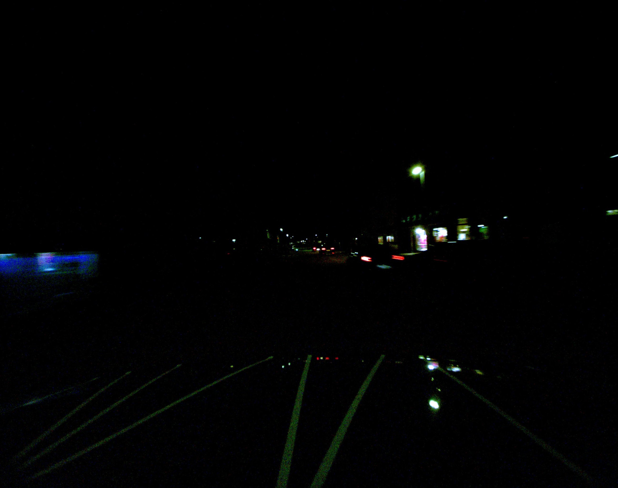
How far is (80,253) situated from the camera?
5689 millimetres

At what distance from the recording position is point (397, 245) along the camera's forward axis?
31.9 meters

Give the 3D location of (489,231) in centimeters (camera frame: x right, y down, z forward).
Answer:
(1318, -112, 1592)

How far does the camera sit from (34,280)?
512 cm

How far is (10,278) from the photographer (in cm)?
474

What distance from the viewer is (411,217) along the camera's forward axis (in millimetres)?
24128

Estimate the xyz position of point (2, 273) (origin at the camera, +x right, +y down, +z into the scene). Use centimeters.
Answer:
(-656, 58, 462)

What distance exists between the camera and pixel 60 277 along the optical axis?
18.8 feet

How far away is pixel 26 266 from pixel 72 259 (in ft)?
2.46

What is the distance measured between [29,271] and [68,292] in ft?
2.87

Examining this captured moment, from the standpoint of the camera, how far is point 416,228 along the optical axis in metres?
23.3

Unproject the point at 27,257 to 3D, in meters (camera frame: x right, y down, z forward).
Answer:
(-5.96, 0.23, 4.57)

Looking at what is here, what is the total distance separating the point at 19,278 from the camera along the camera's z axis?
4.89 metres

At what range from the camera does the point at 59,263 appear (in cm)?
568
